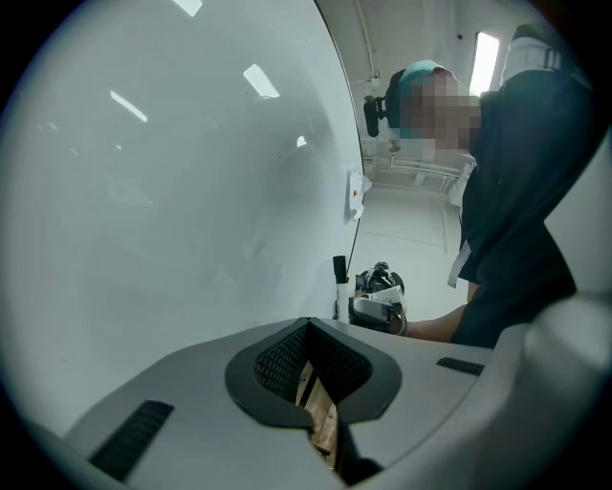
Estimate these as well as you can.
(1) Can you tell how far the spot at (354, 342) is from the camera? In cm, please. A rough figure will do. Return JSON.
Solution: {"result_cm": 7}
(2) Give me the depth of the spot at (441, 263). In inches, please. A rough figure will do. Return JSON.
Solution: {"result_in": 64}
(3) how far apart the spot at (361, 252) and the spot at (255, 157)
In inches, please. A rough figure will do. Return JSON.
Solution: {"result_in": 87}
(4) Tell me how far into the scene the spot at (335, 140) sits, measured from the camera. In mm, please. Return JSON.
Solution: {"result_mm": 301}
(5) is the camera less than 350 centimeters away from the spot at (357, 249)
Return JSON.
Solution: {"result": true}
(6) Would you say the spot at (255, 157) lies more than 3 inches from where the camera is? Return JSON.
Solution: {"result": true}
